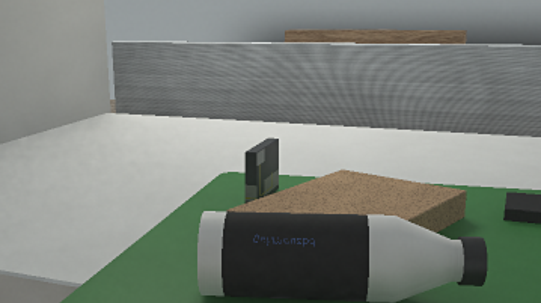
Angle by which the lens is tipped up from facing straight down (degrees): 78°
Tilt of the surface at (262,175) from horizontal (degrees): 90°
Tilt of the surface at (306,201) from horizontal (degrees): 0°
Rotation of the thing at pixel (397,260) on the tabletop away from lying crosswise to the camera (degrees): 3°
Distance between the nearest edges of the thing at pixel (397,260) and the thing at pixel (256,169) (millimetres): 163 mm
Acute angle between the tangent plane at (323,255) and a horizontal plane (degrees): 68°
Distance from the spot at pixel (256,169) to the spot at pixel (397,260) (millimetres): 238 mm
